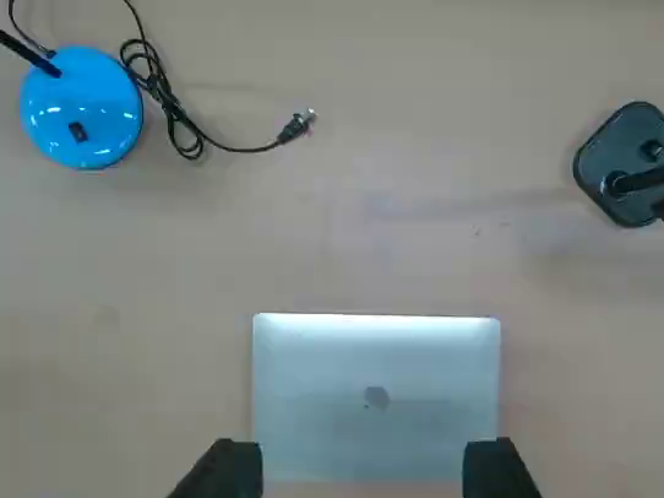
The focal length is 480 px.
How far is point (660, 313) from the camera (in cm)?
59.4
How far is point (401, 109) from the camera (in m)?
0.568
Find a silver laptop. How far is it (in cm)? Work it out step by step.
Position in the image: (365, 398)
Edge pixels: (254, 396), (498, 396)
Apparent size = 498 - 254 = 244 px
Real size ~ 30.4 cm
Depth = focal length * real size / apparent size = 480 * 30.4 / 244 = 59.8 cm
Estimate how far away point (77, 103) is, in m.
0.554
